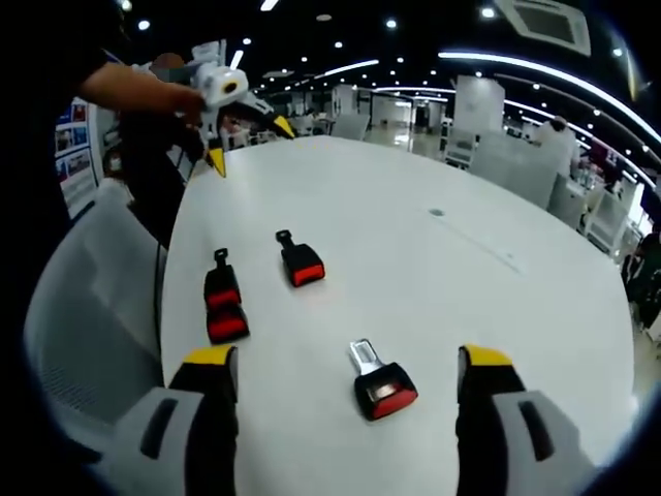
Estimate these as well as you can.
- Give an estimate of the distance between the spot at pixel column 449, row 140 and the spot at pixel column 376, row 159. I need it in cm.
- Straight line: 246.3 cm.
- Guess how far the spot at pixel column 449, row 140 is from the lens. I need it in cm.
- It's 254.5 cm away.
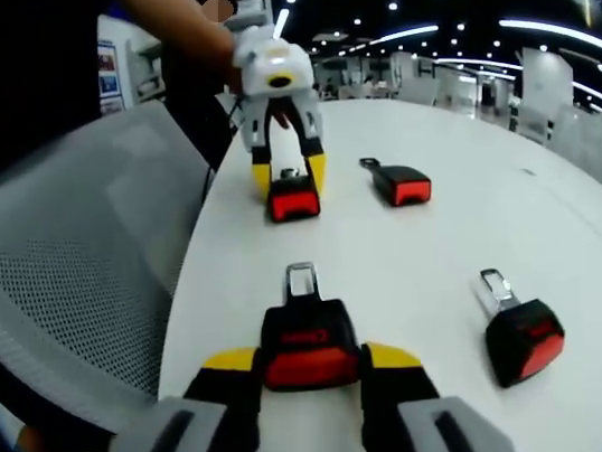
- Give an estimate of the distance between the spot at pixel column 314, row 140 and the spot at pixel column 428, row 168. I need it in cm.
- Straight line: 19.1 cm.
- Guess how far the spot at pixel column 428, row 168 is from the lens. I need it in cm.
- It's 32.4 cm away.
